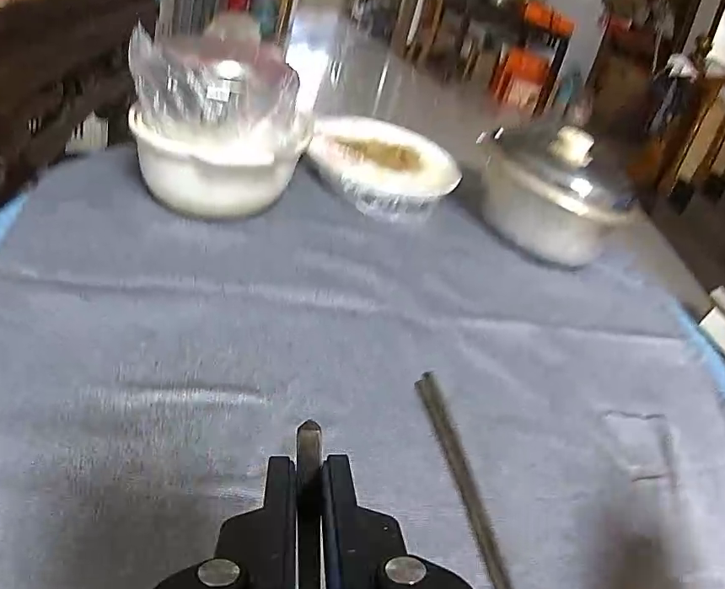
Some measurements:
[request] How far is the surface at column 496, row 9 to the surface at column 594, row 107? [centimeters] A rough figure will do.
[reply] Roughly 149 cm in a straight line.
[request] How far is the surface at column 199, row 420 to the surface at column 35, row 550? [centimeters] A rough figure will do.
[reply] Roughly 13 cm in a straight line.
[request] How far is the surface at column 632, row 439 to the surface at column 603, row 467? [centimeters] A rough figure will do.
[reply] Roughly 6 cm in a straight line.
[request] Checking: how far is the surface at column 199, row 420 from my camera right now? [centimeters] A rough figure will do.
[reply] It's 31 cm away.
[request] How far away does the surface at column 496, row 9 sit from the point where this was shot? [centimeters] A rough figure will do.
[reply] The depth is 354 cm.
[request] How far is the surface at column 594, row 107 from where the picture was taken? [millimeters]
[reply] It's 4388 mm away.
